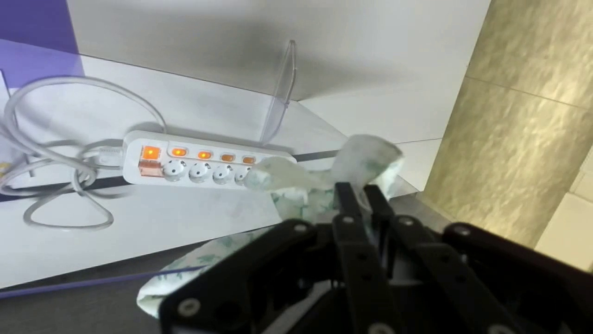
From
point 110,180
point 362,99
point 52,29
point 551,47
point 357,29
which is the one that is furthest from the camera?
point 551,47

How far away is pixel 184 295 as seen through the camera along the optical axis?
0.088m

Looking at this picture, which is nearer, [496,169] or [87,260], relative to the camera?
[87,260]

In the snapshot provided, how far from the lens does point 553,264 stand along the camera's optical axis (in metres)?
0.103

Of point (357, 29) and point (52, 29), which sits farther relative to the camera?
point (357, 29)

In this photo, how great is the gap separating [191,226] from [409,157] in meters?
0.603

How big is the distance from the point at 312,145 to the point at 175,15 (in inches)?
14.24

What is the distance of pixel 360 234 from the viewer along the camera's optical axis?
118mm

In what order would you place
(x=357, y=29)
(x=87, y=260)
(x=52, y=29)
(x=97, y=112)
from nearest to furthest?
(x=52, y=29), (x=97, y=112), (x=87, y=260), (x=357, y=29)

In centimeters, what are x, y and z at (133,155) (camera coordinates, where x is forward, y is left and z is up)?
(50.4, 24.4, 1.9)

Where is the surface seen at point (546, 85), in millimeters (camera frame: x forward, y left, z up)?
(1582, -1154, 389)

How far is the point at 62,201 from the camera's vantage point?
51.7 cm

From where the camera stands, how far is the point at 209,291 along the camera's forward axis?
89mm

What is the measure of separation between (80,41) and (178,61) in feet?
0.407

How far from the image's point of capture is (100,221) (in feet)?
1.845

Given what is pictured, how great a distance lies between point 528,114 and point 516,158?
28.9cm

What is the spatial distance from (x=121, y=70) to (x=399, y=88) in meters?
0.579

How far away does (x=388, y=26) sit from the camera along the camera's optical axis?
0.694 metres

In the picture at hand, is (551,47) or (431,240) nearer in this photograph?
(431,240)

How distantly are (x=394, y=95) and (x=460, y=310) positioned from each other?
76.9 centimetres

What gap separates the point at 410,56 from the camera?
76.5cm

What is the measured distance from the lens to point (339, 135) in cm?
75.5

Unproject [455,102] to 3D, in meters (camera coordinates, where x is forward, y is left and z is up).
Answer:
(0.937, -0.432, 0.182)
